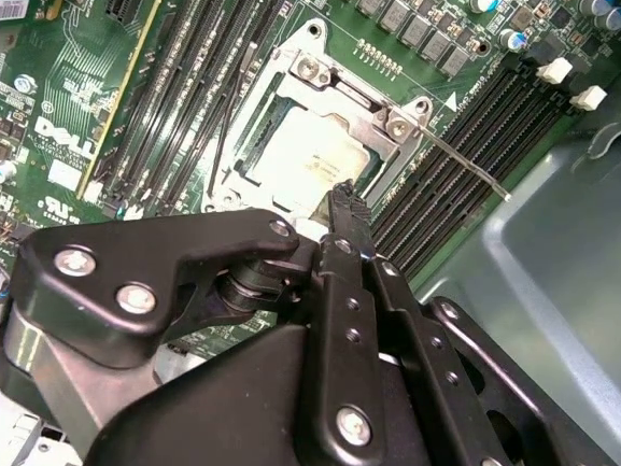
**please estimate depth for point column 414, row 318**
Point column 414, row 318 sits about 10.1 cm away.

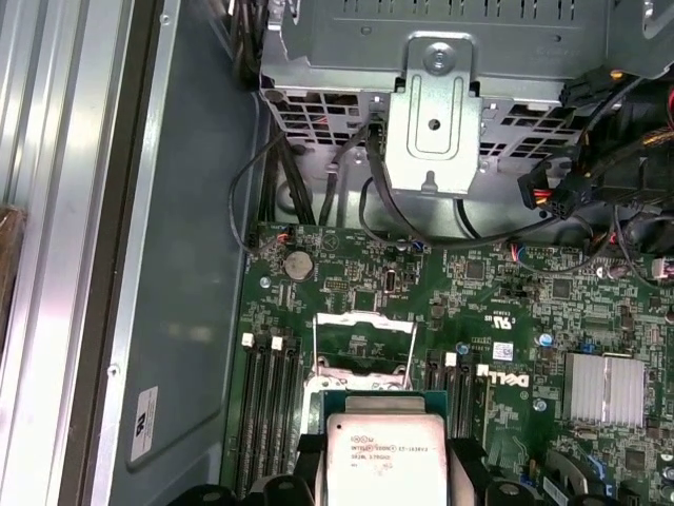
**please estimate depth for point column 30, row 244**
Point column 30, row 244 sits about 34.7 cm away.

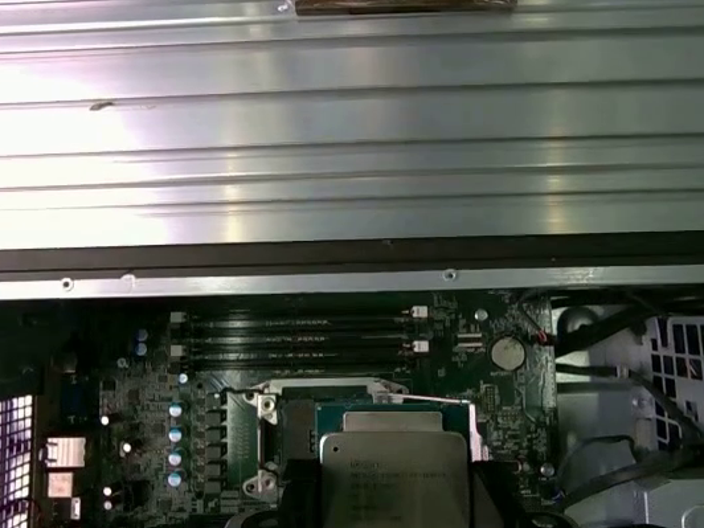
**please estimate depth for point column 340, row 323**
Point column 340, row 323 sits about 33.0 cm away.

